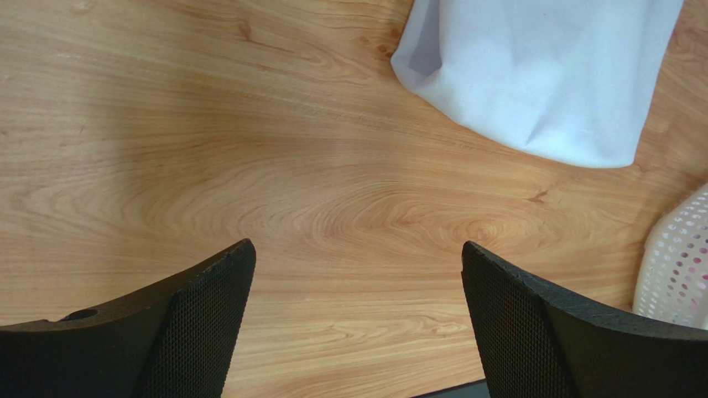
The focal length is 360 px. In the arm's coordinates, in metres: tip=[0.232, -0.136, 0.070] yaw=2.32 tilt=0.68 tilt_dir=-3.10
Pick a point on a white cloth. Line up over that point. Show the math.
White cloth: pixel (534, 69)
Spot straight below the gripper: (305, 198)
Offset right in the picture ≈ 0.134 m
Offset up in the picture ≈ 0.068 m
Picture right, in the arm's axes = (cos(yaw), sin(yaw)) = (cos(2.32), sin(2.32)) = (-0.681, 0.732)
Picture up, in the arm's axes = (-sin(yaw), cos(yaw)) = (-0.732, -0.681)
Move = offset right × picture right + offset up × picture up = 0.134 × (-0.681, 0.732) + 0.068 × (-0.732, -0.681) = (-0.141, 0.052) m
Target = tip + move = (0.232, -0.136) + (-0.141, 0.052) = (0.091, -0.084) m
Length of the move = √((-0.141)² + 0.052²) = 0.150 m
Lined up before moving (within 0.02 m)? 0.150 ≥ 0.02, so no
